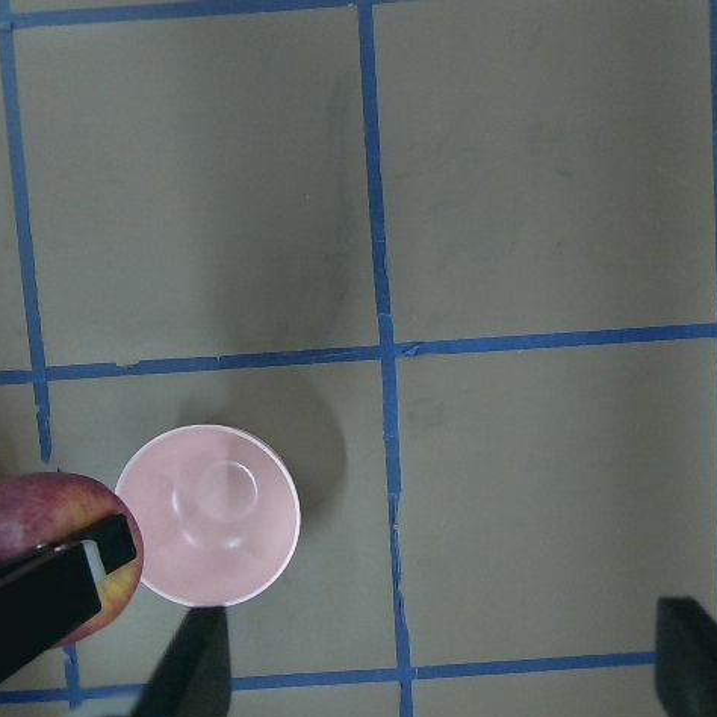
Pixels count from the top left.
[request] how far left or right do the fingers have to go to be in line with the apple
[reply] Left: 16.2 centimeters.
[request] Please report the left/right offset of the plate at (209, 495) from the gripper.
[reply] Left: 14.0 centimeters.
[request] Along the approach vector, what's the offset from the TCP to the apple?
[reply] 11.8 centimeters.
[request] What is the projected distance from the fingertips to the plate at (209, 495) along the approach direction?
[reply] 33.2 centimeters.
